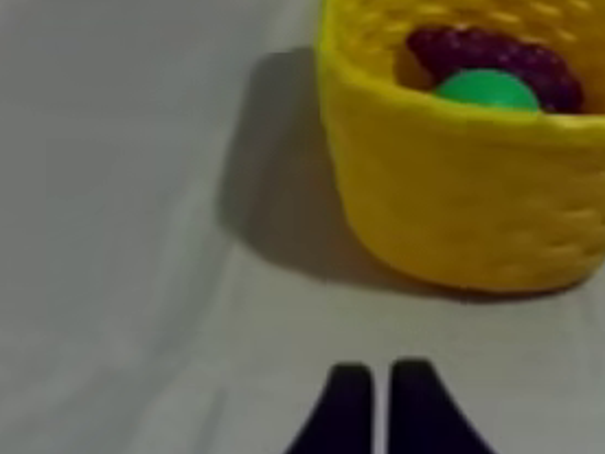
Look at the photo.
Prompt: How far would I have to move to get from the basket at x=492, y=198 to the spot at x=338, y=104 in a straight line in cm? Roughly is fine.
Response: 7

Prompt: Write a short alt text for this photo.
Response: A yellow basket holding a green item and a bumpy purple item stands on a pale surface in front of a dark gripper.

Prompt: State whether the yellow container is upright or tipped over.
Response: The yellow container is upright.

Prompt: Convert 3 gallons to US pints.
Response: 24 US pints, for US gallons

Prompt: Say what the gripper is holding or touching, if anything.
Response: The gripper isn't holding or touching anything.

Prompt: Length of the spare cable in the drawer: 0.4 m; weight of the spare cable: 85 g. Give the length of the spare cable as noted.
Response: The spare cable is 0.4 m long.

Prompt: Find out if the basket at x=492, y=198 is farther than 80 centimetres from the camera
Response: No.

